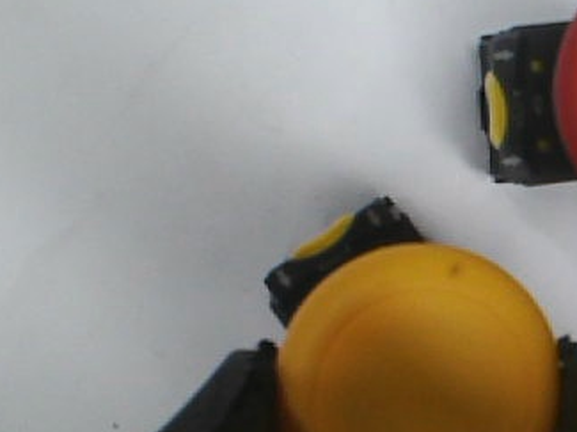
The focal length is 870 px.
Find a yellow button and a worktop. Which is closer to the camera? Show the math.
Yellow button: pixel (421, 388), depth ≈ 11.3 cm
Worktop: pixel (79, 88), depth ≈ 17.9 cm
Compare the depths: 11.3 < 17.9
Closer: yellow button
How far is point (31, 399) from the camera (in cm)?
18.3
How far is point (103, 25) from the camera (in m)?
0.178
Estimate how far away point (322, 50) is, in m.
0.183
